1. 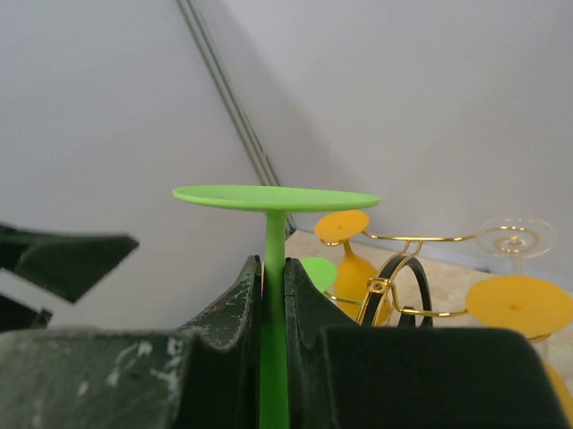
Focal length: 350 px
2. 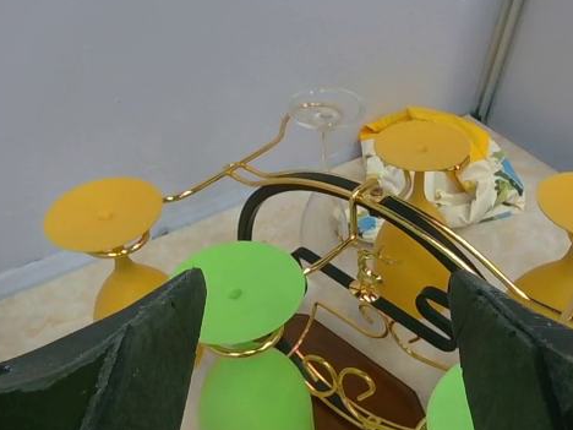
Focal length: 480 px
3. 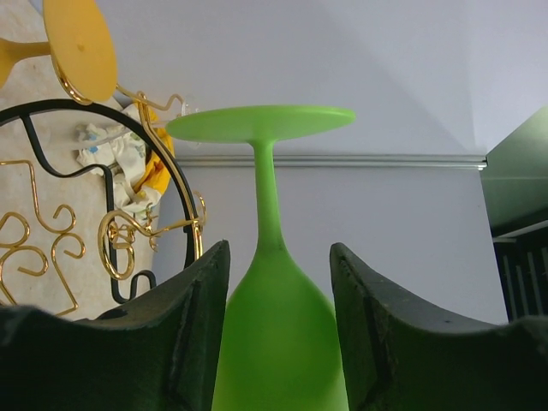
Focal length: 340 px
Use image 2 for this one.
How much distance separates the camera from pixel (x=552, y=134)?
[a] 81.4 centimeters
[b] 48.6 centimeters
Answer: a
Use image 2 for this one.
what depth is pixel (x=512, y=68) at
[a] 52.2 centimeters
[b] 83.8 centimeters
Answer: b
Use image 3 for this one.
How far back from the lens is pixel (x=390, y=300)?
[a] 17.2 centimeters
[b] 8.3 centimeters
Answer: b
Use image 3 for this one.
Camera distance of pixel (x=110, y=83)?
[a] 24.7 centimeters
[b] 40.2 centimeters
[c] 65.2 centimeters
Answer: a
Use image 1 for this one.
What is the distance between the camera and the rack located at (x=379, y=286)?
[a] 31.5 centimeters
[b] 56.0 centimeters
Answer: a
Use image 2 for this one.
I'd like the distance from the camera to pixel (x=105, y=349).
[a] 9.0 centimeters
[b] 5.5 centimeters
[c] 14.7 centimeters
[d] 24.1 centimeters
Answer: a
